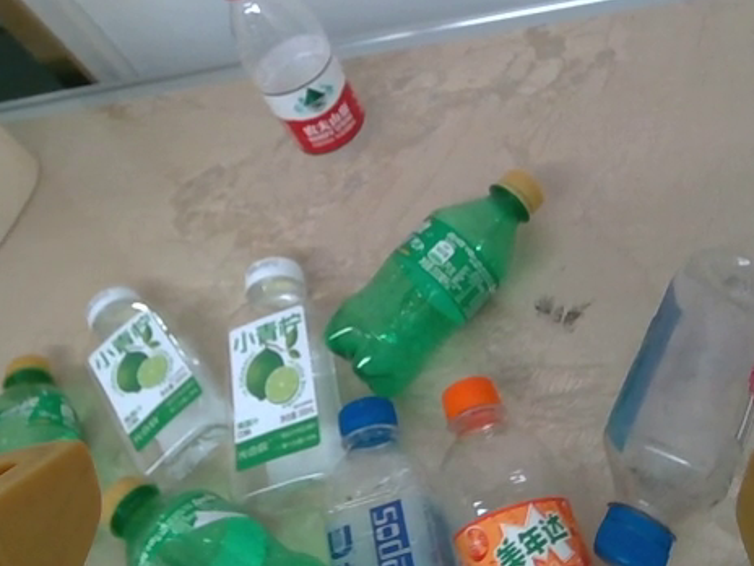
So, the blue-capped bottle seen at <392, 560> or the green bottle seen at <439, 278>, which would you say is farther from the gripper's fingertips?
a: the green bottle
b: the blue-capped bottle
a: the green bottle
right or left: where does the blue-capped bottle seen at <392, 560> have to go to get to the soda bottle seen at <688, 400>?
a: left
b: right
b: right
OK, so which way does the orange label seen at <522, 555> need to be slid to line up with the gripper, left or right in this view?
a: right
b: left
b: left
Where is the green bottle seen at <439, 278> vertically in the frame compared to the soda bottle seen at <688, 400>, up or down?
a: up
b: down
a: up
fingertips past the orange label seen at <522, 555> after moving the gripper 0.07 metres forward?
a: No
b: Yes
a: No
